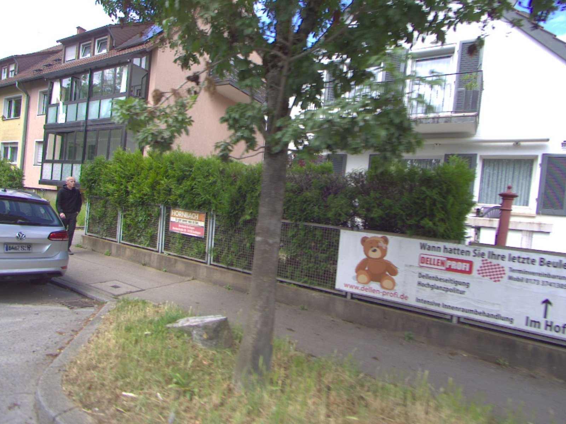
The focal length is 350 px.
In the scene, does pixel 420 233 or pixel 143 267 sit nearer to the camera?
pixel 420 233

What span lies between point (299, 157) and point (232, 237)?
4.43 m

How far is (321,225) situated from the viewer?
18.2 ft

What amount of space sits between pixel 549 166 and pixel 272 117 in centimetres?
814

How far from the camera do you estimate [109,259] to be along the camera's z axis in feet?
25.8

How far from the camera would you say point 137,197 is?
764cm

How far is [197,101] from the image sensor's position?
2269mm

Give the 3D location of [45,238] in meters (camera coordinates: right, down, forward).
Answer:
(-3.33, 0.35, 4.73)

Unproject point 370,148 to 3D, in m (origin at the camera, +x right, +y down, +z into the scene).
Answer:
(0.65, -0.45, 2.63)

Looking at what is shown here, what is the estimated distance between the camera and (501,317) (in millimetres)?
4379

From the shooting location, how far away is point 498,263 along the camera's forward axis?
4.43 metres

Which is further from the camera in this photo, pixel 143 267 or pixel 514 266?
pixel 143 267

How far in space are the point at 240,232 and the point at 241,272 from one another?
2.44ft

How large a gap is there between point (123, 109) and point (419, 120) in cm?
181

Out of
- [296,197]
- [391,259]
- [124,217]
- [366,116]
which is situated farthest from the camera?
[124,217]

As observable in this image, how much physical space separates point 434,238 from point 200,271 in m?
4.21

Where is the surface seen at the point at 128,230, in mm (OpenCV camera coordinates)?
(-3626, 426, 7990)

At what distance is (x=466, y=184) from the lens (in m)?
4.91

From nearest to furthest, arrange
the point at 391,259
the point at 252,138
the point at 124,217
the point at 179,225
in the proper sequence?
the point at 252,138 → the point at 391,259 → the point at 179,225 → the point at 124,217

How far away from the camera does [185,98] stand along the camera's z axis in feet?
7.34

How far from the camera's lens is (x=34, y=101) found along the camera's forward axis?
19712mm

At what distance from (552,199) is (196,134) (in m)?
13.9

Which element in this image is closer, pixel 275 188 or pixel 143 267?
pixel 275 188
